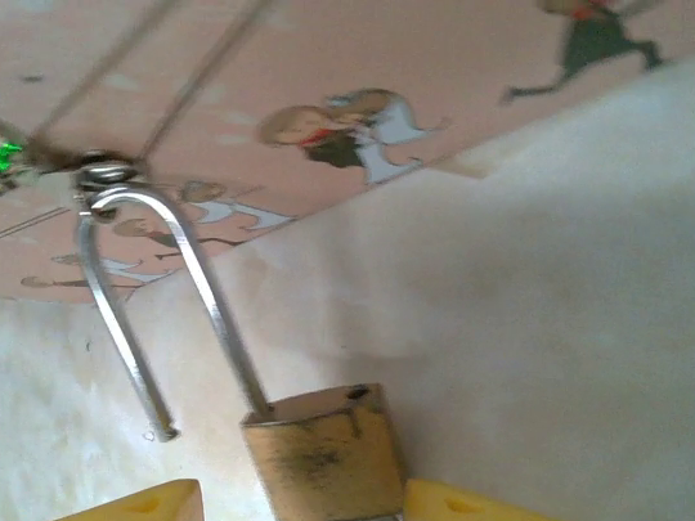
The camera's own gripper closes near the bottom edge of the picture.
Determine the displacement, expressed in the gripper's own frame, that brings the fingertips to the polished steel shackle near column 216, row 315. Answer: left: 1.7 cm, up: 2.8 cm, forward: 2.3 cm
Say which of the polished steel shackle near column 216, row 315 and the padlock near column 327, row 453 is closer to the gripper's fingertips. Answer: padlock
